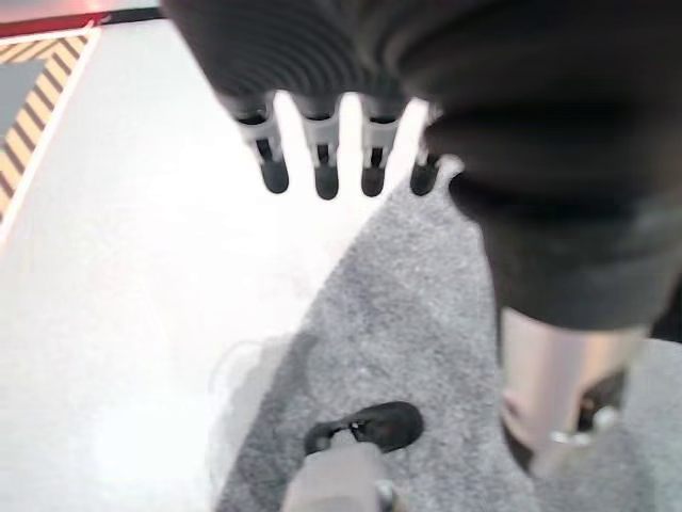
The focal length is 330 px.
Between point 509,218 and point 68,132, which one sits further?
point 68,132

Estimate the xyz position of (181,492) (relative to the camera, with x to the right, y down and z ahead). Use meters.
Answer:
(-0.256, 0.331, 0.512)

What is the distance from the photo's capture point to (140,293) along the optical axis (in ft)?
2.032

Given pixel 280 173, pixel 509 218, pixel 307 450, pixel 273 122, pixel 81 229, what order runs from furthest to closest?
pixel 81 229
pixel 307 450
pixel 280 173
pixel 273 122
pixel 509 218

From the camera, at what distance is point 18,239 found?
2.098ft

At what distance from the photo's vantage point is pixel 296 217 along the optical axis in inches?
27.52

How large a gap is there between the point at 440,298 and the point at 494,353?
139 mm

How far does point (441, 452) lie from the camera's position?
549 mm

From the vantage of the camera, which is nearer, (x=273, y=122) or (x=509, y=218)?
(x=509, y=218)

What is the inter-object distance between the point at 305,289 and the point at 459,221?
36.3 centimetres

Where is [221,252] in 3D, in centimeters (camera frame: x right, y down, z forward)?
(-25.2, -4.8, 65.9)

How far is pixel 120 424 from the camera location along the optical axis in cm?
54.1

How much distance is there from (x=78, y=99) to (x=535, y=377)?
106.5cm

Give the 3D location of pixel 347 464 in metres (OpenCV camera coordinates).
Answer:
(0.000, 0.201, 0.356)

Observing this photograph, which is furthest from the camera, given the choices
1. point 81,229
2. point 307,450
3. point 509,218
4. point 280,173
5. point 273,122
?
point 81,229

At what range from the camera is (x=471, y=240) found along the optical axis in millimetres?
701

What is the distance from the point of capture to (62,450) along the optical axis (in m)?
0.521

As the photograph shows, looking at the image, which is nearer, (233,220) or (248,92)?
(248,92)

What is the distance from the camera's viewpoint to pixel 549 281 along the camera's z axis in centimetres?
6.8

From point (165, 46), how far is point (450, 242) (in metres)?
0.882

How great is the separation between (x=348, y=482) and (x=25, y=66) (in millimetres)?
1171

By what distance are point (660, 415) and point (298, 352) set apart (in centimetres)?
65.0

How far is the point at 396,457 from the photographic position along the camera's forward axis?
1.791 ft
